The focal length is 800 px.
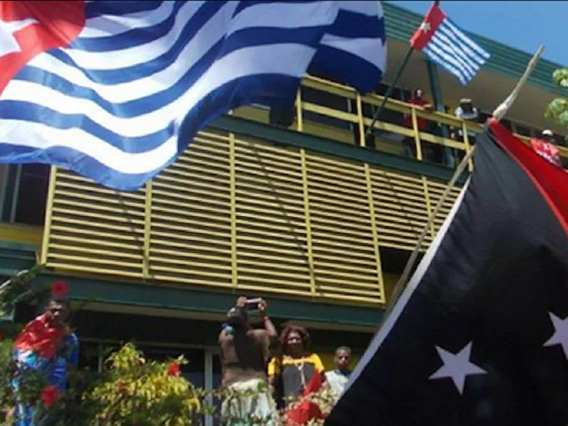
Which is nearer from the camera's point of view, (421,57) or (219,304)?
(219,304)

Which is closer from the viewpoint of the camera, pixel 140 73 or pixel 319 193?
pixel 140 73

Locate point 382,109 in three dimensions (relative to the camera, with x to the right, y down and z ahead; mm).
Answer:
(1453, -1531, 11832)

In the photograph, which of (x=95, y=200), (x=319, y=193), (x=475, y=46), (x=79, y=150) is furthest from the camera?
(x=475, y=46)

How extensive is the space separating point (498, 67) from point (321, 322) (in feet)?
25.9

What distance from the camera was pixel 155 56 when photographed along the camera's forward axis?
4498 millimetres

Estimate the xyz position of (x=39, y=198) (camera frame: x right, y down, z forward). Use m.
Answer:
(-2.86, -0.17, 9.40)

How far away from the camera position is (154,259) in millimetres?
8629

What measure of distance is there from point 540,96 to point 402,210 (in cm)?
651

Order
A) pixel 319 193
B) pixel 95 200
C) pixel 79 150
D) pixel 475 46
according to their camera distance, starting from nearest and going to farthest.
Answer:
pixel 79 150
pixel 95 200
pixel 319 193
pixel 475 46

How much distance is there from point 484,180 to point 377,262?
19.4 feet

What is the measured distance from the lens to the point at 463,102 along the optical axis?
11.7m

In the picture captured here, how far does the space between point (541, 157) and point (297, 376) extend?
3001mm

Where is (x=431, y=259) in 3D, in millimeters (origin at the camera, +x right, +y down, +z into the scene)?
(799, 253, 4349)

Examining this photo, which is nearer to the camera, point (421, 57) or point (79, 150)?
point (79, 150)

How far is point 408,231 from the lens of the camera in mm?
11113

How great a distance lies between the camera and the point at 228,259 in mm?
9181

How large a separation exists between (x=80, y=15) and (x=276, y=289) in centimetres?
544

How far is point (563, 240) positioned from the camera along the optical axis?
4422 mm

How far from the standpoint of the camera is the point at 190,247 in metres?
8.96

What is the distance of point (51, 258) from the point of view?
794 cm

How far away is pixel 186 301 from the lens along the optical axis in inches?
339

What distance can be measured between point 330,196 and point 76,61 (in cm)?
636
